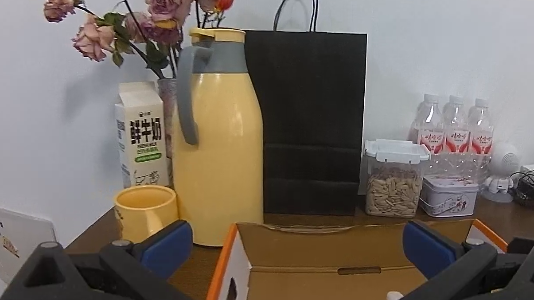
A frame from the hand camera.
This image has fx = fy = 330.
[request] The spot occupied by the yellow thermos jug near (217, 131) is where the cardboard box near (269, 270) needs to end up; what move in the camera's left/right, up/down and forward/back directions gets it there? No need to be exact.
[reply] left 7 cm, up 18 cm, forward 3 cm
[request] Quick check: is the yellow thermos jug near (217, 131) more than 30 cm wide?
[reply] no
